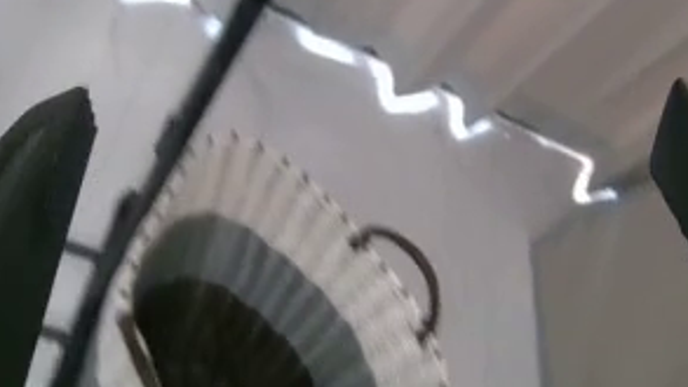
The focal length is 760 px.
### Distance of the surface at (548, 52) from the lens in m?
About 1.54 m

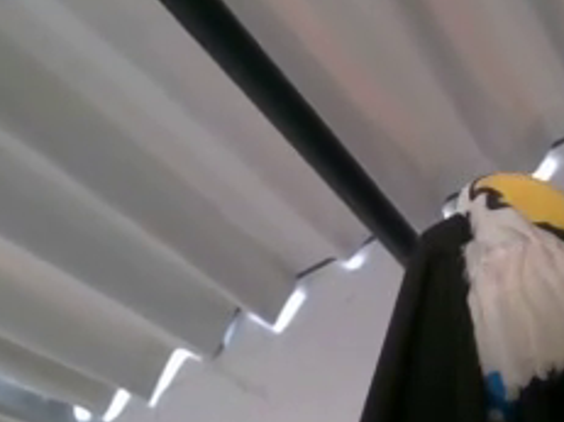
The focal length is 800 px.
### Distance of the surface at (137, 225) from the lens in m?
About 1.42 m

